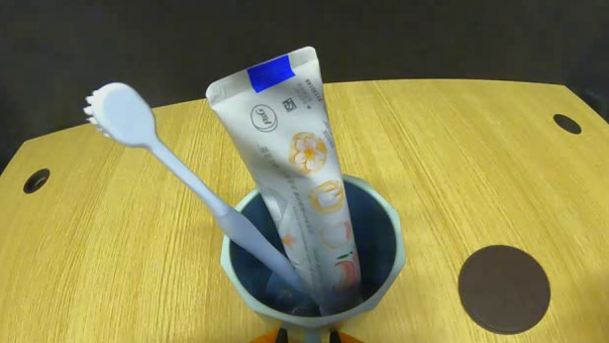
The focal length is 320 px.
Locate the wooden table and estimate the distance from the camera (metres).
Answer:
(69, 306), 0.188 metres

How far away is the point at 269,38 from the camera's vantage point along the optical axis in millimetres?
362

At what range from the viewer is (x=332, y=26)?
0.359m

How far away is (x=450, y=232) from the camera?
0.230 metres

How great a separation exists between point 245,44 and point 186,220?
0.254 meters

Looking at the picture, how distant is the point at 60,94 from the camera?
0.359 metres

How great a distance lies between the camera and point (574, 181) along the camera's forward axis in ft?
0.837

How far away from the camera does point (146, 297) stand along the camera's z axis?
20.0 cm

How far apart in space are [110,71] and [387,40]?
14.80 inches

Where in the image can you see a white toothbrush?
(151, 144)

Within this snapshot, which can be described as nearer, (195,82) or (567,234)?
(567,234)

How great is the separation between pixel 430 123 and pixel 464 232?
16.1 cm

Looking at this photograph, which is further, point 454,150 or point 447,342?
point 454,150

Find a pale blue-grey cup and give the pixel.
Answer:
(313, 297)

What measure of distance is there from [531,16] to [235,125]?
49.2cm

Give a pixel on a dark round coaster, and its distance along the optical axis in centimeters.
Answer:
[504, 288], 18.6 centimeters

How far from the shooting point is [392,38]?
14.92 inches

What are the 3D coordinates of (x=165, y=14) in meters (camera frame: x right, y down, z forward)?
(-0.165, -0.218, 0.313)

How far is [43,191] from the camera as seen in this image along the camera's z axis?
30.0cm

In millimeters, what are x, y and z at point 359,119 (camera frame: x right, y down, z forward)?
(62, -67, 348)

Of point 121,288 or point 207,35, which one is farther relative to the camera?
point 207,35

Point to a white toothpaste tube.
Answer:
(293, 149)
